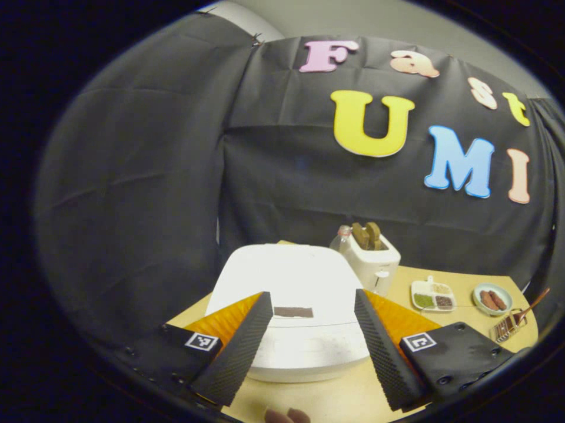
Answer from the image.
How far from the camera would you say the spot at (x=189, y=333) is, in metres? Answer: 0.070 metres
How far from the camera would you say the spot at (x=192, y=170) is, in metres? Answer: 0.761 metres
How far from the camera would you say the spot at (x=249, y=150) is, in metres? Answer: 0.862 metres
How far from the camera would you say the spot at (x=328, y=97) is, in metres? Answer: 0.669 metres
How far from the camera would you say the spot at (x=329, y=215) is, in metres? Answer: 0.784 metres
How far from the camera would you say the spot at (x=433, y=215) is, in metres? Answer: 0.606 metres
